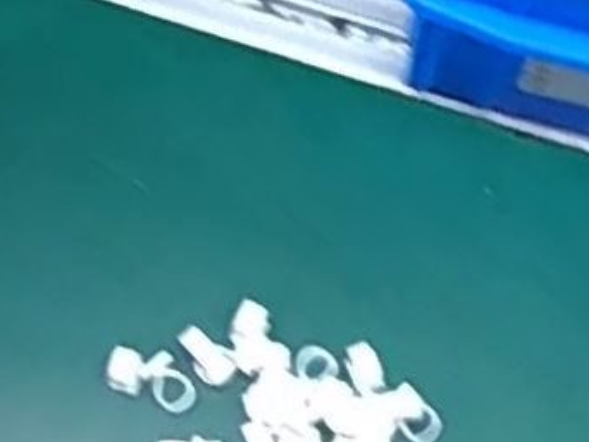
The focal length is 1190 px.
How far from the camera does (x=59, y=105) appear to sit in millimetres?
470

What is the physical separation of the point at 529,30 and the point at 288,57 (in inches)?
4.20

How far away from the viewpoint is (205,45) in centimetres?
46.6

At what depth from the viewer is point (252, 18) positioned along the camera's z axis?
0.47m

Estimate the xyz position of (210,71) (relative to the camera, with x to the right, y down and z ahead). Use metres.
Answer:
(-0.033, -0.059, 0.466)

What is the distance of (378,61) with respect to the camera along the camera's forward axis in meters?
0.46

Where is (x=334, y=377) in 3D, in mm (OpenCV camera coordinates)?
(13, 52, 390)

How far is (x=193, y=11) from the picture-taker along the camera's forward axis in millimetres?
467

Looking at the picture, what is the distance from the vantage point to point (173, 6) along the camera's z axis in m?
0.47

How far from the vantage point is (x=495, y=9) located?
1.274 ft

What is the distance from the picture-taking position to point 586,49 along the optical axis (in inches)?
15.40

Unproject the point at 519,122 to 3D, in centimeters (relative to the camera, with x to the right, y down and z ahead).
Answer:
(8.3, -3.6, 44.6)

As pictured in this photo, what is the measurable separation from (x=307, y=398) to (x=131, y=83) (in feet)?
0.52

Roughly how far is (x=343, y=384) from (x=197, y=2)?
17.0cm

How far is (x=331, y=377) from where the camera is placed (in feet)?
1.28
